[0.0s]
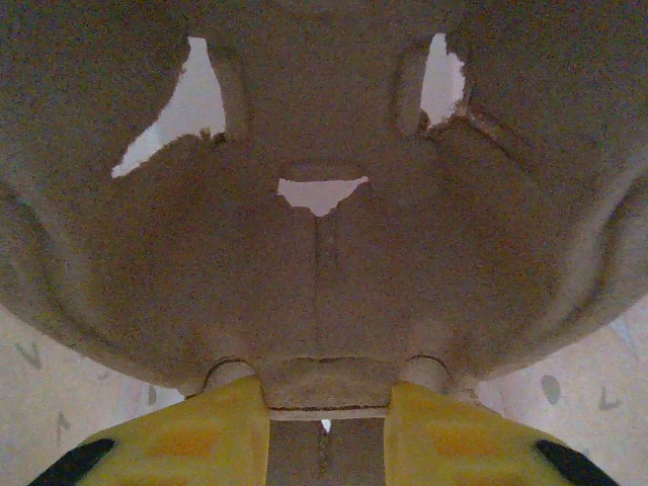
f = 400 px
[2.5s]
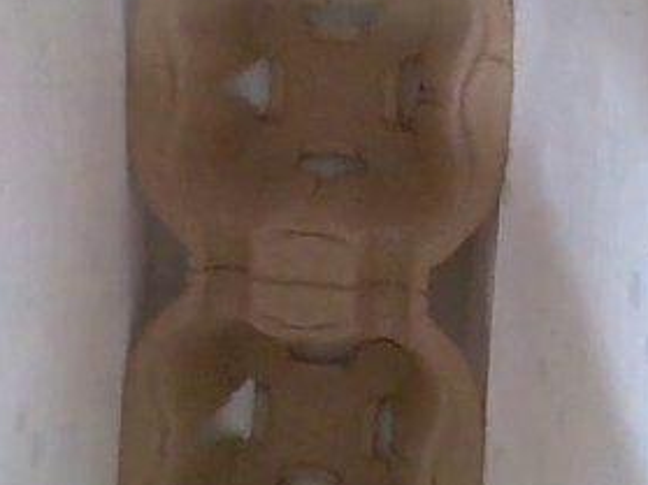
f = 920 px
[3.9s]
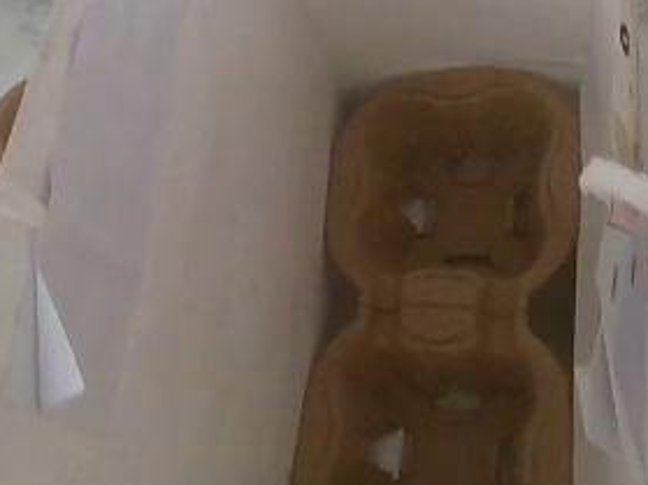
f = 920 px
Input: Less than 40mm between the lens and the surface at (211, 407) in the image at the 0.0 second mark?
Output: No
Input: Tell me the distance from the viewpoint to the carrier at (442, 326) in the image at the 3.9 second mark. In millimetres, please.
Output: In camera coordinates, the carrier at (442, 326) in the image at the 3.9 second mark has a depth of 367mm.
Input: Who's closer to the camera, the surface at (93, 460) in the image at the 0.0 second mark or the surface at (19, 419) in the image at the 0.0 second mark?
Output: Of the surface at (19, 419) in the image at the 0.0 second mark and the surface at (93, 460) in the image at the 0.0 second mark, the one nearer the lens is the surface at (93, 460) in the image at the 0.0 second mark.
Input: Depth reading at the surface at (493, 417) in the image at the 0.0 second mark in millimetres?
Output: From where the picture was taken, the surface at (493, 417) in the image at the 0.0 second mark is about 72mm away.
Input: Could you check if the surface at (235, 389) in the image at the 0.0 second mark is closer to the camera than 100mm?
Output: Yes
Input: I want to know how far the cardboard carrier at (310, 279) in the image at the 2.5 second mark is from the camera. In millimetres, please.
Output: From where the picture was taken, the cardboard carrier at (310, 279) in the image at the 2.5 second mark is about 259mm away.
